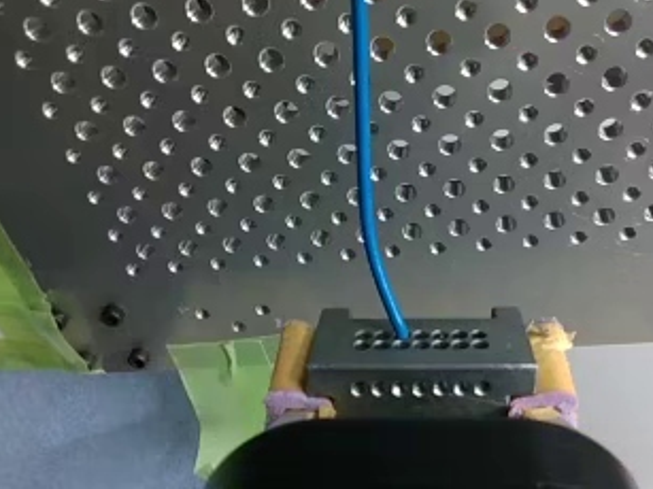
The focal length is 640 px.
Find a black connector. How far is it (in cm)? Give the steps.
Pixel: (413, 364)
Opposite edges: (309, 362), (532, 362)
Size in the image = 532 - 309 = 223 px
Real size ≈ 3.6 cm
Depth = focal length × real size / size in the image = 640 × 3.6 / 223 = 10.3 cm
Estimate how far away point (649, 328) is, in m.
0.304
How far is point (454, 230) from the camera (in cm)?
27.5
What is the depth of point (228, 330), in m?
0.315
